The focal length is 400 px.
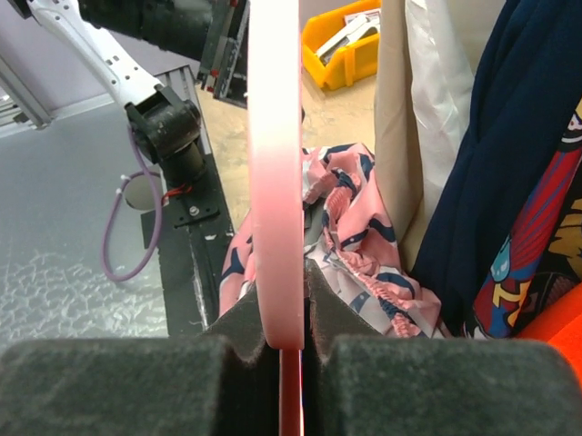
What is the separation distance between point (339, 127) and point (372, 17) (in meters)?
0.212

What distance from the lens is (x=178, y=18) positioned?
0.334 metres

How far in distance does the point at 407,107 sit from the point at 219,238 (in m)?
0.324

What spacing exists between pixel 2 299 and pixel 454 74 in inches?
24.51

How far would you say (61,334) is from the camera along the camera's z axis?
503mm

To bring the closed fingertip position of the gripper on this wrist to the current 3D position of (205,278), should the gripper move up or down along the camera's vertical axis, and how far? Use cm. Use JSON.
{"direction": "down", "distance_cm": 6.2}

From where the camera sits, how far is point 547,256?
0.265m

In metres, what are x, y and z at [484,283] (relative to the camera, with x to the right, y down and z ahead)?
(0.143, 0.049, 0.289)

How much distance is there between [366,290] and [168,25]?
0.284m

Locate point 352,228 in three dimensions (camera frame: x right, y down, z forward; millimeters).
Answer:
(63, 11, 407)

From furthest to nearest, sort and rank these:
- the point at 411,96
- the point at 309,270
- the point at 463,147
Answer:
1. the point at 411,96
2. the point at 463,147
3. the point at 309,270

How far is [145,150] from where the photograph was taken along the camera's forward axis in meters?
0.524

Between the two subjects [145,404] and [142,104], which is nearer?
[145,404]

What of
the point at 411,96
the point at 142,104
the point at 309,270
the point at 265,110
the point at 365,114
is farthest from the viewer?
the point at 365,114

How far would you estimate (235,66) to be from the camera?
1.068 ft

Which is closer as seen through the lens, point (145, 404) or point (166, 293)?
point (145, 404)

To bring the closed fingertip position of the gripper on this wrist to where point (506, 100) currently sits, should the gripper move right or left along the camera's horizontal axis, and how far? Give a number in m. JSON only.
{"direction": "right", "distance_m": 0.106}

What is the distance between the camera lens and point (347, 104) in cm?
67.2

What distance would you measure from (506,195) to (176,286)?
16.25 inches

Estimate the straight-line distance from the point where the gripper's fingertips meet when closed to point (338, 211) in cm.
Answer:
28.1

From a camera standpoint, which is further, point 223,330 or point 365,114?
point 365,114

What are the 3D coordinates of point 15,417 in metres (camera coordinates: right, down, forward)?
(-0.021, 0.015, 0.030)

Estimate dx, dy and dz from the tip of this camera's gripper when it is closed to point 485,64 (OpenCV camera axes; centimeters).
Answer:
(9.6, -9.4, 4.4)

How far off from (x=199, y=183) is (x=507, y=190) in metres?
0.468

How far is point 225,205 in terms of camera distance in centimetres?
58.5

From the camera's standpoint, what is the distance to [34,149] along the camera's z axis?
729 millimetres

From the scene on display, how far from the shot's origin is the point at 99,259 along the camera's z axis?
1.847ft
